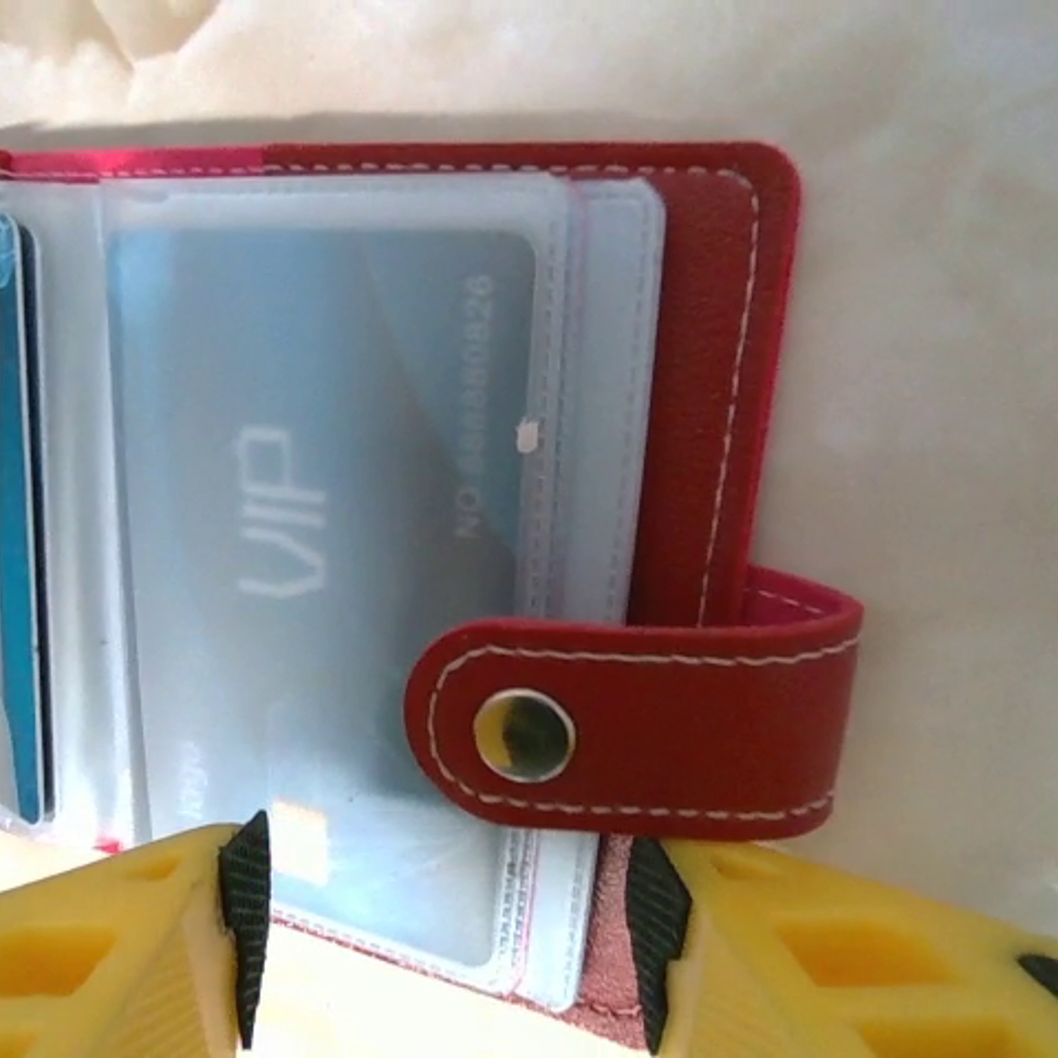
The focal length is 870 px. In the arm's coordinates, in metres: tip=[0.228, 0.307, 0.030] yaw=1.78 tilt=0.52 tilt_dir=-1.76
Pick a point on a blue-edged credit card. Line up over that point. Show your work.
Blue-edged credit card: pixel (12, 508)
Going straight down, the gripper lands at: (477, 828)
Gap right in the image: about -0.072 m
Gap up in the image: about 0.031 m
Image right, in the arm's axes = (cos(yaw), sin(yaw)) = (cos(1.78), sin(1.78)) = (-0.208, 0.978)
Image up, in the arm's axes = (-sin(yaw), cos(yaw)) = (-0.978, -0.208)
Move = gap right * image right + gap up * image up = -0.072 * (-0.208, 0.978) + 0.031 * (-0.978, -0.208) = (-0.015, -0.077) m
Goal = tip + move = (0.228, 0.307) + (-0.015, -0.077) = (0.213, 0.230) m
Length of the move = sqrt((-0.015)^2 + (-0.077)^2) = 0.078 m
Lined up before moving (within 0.02 m)? 0.078 >= 0.02, so no
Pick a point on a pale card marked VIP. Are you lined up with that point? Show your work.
Pale card marked VIP: pixel (311, 488)
Going straight down, the gripper lands at: (477, 828)
Gap right in the image: about -0.022 m
Gap up in the image: about 0.038 m
Image right, in the arm's axes = (cos(yaw), sin(yaw)) = (cos(1.78), sin(1.78)) = (-0.208, 0.978)
Image up, in the arm's axes = (-sin(yaw), cos(yaw)) = (-0.978, -0.208)
Move = gap right * image right + gap up * image up = -0.022 * (-0.208, 0.978) + 0.038 * (-0.978, -0.208) = (-0.033, -0.029) m
Goal = tip + move = (0.228, 0.307) + (-0.033, -0.029) = (0.195, 0.278) m
Length of the move = sqrt((-0.033)^2 + (-0.029)^2) = 0.044 m
Lined up (within 0.02 m)? 0.044 >= 0.02, so no
